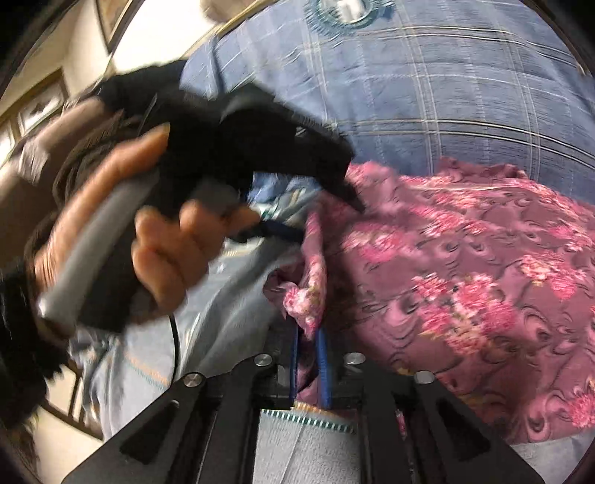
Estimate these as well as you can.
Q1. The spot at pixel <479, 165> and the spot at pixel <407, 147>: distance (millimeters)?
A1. 100 mm.

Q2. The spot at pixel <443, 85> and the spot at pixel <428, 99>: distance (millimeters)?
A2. 31 mm.

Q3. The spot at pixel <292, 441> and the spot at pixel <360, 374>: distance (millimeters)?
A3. 97 mm.

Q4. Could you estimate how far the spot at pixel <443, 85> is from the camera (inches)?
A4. 7.4 in.

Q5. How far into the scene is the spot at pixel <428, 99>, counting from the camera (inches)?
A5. 8.2 in.

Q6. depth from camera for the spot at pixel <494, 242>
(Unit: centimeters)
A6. 14.8 cm.

